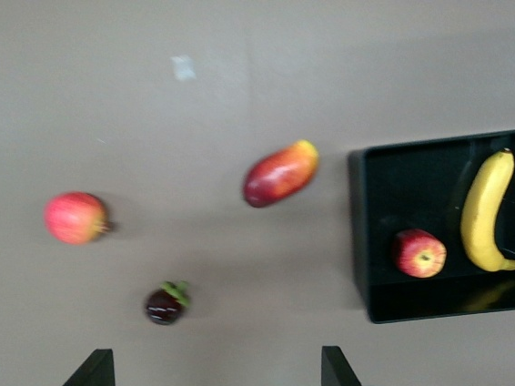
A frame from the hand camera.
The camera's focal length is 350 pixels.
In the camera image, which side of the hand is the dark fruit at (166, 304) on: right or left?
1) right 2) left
2
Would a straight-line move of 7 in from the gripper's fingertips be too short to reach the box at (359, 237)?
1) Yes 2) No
1
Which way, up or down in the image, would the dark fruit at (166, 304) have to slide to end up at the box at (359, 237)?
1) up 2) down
1
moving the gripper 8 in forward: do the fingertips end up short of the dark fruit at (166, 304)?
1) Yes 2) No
1
